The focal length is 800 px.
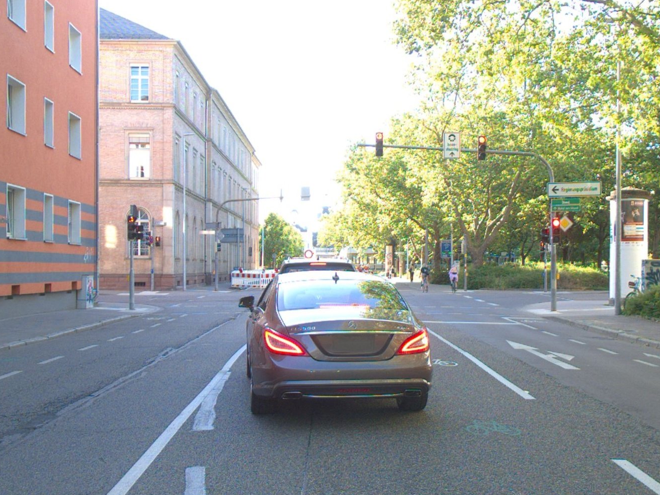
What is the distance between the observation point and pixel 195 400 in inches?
366

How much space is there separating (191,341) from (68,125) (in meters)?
12.4

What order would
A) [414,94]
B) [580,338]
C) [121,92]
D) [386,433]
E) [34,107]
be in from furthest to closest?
[414,94], [121,92], [34,107], [580,338], [386,433]

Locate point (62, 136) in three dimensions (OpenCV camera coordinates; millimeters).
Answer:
(-8422, -3341, 25602)

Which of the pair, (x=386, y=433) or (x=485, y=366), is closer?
(x=386, y=433)

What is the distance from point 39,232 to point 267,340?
17828 millimetres

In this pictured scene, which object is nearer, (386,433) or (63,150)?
(386,433)

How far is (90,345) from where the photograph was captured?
636 inches

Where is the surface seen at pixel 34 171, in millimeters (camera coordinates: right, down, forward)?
(-8418, -2055, 23118)

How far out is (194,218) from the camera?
176ft

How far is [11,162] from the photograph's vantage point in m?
21.5

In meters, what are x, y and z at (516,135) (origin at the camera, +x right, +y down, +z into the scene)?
(12.44, -7.11, 53.58)

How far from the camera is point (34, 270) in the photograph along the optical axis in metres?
23.0

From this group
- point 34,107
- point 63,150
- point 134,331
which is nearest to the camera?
point 134,331

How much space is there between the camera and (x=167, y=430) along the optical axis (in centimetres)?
757

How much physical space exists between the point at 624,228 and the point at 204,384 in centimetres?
2321

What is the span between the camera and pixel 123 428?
7.75 metres

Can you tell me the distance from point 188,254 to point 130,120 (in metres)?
9.42

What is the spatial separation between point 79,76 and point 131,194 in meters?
19.4

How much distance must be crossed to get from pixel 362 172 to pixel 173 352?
59.5m

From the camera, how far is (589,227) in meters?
61.0

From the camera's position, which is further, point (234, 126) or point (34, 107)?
point (234, 126)

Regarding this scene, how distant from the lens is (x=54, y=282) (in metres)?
24.7
